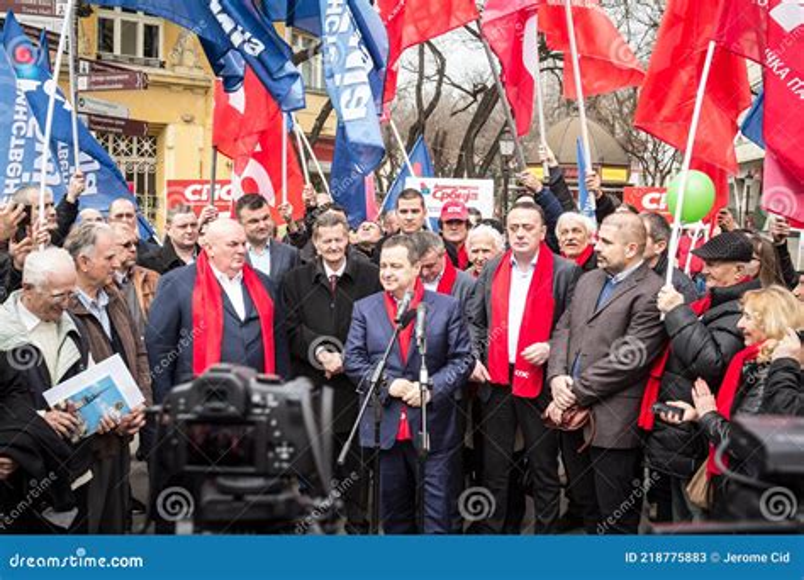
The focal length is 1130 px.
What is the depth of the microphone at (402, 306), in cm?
550.8
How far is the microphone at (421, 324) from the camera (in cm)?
551.6
